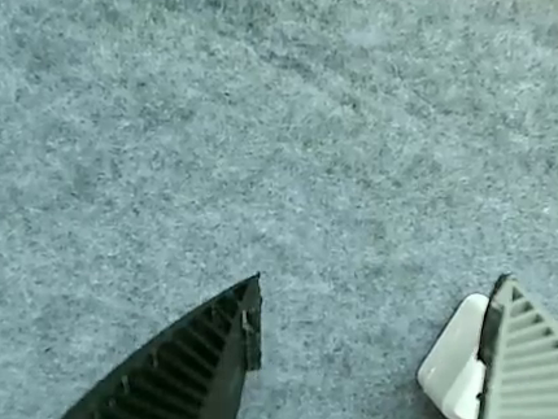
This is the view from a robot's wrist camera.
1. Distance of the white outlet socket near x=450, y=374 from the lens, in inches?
5.4in
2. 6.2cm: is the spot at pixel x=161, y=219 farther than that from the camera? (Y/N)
Y
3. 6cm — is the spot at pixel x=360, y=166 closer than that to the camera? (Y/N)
N
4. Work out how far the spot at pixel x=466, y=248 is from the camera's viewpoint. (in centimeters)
14.7cm
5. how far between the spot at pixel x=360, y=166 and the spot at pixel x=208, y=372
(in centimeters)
6.5cm
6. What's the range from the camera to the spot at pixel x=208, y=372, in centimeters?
10.2cm
